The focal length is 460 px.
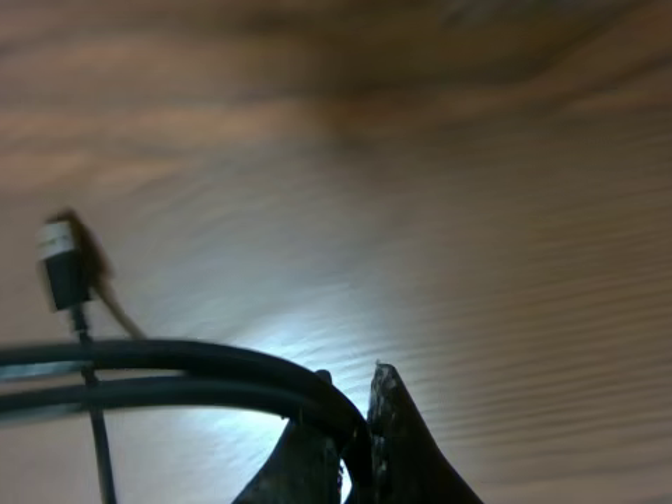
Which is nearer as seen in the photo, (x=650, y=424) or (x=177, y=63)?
(x=177, y=63)

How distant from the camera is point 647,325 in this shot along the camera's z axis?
0.635ft

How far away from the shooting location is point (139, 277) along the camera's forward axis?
0.608ft

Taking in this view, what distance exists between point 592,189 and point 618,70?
46 millimetres

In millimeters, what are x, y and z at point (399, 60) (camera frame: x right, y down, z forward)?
(24, -72, 169)

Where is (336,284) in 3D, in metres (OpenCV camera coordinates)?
(0.000, 0.013, 0.187)

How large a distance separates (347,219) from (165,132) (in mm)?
77

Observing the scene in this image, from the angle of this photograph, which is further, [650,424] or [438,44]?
[650,424]

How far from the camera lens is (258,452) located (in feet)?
0.668

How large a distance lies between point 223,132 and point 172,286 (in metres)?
0.065

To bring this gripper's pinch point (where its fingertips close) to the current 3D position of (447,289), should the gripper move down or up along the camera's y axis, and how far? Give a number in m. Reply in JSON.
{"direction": "up", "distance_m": 0.019}

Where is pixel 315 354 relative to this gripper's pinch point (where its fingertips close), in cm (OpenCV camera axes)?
(-1.0, 0.9, 9.9)

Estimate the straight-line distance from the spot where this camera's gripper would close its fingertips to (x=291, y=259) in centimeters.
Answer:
9.7

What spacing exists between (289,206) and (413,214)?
0.050 m

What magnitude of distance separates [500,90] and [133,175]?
14.5 cm

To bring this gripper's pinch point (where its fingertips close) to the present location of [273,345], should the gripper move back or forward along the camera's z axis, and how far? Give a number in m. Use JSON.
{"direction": "forward", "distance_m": 0.097}

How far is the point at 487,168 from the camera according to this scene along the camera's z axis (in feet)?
0.584

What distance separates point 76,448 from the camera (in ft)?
0.661

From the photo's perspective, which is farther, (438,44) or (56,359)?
(56,359)

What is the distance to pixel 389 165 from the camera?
0.581 ft

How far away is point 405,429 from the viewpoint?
0.227 feet

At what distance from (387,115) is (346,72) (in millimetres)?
22

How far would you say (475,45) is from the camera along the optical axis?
168 mm

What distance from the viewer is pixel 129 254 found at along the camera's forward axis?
0.183m

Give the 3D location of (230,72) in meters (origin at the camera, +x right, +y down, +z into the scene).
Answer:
(-0.039, -0.067, 0.169)
